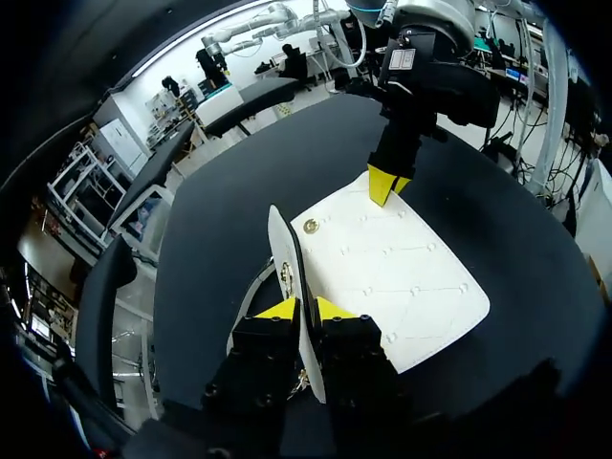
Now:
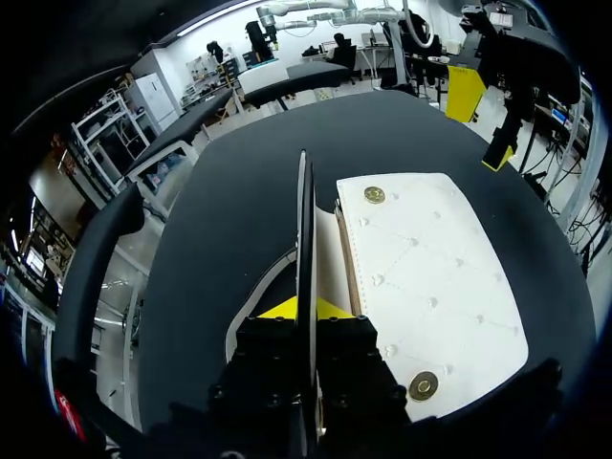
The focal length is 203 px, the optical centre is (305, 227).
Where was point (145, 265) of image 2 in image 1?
[147, 311]
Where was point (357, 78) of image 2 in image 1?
[312, 85]
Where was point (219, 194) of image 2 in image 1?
[198, 233]
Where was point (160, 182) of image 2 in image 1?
[143, 227]
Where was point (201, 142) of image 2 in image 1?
[174, 180]
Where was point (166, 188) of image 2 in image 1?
[150, 232]
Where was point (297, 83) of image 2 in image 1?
[253, 105]
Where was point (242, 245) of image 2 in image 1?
[225, 275]
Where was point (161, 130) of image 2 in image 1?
[133, 175]
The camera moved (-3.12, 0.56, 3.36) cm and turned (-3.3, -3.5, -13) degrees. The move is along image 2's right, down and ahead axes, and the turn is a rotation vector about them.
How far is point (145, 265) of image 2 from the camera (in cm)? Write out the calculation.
In image 1: (147, 311)
Lens distortion: too large to triangulate
Estimated depth ≈ 155.9 cm
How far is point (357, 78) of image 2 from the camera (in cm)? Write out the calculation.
In image 1: (312, 85)
Lens distortion: too large to triangulate
Estimated depth ≈ 372.4 cm
